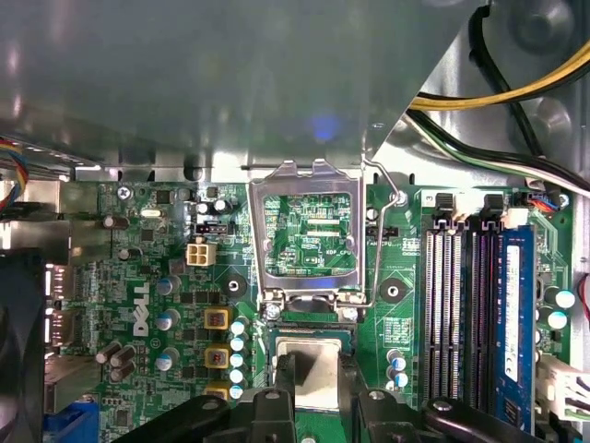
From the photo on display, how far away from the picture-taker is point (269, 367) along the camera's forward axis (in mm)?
168

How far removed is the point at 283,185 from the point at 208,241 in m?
0.051

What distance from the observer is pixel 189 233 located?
0.178 meters

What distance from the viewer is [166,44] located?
61mm

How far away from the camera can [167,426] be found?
8.8cm

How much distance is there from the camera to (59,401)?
5.93 inches

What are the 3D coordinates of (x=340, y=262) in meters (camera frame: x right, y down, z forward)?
(0.021, 0.017, 0.172)

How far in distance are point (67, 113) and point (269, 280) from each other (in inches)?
4.11

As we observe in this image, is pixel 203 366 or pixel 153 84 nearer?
pixel 153 84

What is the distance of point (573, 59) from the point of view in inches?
4.56

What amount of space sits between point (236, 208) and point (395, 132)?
0.086 meters

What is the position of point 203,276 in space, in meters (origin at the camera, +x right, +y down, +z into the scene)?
(-0.045, 0.024, 0.177)

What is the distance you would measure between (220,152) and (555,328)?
0.162 metres

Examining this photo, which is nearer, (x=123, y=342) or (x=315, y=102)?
(x=315, y=102)

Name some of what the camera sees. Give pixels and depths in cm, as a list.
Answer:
- open socket (309, 329): 16.6 cm
- cpu (312, 378): 16.4 cm

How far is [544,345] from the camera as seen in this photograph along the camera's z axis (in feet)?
0.531

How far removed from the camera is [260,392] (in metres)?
0.117

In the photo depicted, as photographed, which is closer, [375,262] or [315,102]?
[315,102]
